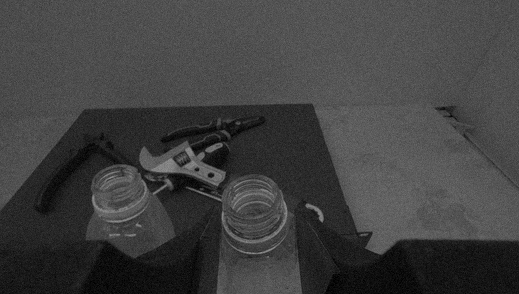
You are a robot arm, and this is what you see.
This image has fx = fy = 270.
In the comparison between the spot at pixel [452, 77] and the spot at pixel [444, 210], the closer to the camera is the spot at pixel [444, 210].
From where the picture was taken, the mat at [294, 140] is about 17 inches away.
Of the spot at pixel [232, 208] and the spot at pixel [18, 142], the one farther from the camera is the spot at pixel [18, 142].
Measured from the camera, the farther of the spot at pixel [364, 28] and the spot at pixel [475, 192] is the spot at pixel [364, 28].
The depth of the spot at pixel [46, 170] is 15 inches.
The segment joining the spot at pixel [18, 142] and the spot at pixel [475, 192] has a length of 32 inches.
